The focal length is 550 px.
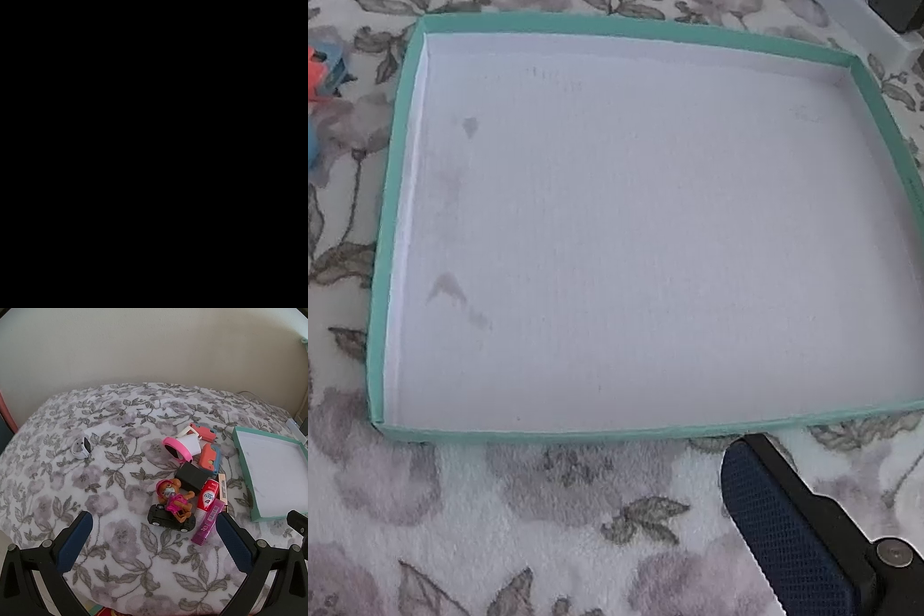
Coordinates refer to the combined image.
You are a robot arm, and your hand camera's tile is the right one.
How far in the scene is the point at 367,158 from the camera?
257 millimetres

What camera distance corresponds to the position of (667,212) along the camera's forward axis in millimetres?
272

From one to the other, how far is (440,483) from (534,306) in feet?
0.284

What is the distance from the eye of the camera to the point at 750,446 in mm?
105

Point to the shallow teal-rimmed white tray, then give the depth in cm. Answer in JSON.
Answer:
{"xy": [916, 217], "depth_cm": 29.0}

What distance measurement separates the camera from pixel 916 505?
23.9 centimetres

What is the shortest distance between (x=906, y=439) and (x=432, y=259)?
10.05 inches

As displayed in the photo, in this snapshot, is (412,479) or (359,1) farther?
(359,1)

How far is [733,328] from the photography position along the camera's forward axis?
0.833 feet

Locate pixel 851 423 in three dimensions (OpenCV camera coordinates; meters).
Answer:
(0.118, 0.057, 0.250)

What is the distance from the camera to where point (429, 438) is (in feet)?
0.622

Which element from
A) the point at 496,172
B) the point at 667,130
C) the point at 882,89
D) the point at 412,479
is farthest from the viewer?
the point at 882,89

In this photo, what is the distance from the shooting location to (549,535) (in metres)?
0.204

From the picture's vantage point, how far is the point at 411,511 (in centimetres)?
19.6

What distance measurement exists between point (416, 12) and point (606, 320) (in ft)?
0.802

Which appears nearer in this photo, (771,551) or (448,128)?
(771,551)

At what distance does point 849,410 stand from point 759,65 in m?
0.223

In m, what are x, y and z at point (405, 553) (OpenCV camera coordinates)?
(-0.078, 0.099, 0.189)
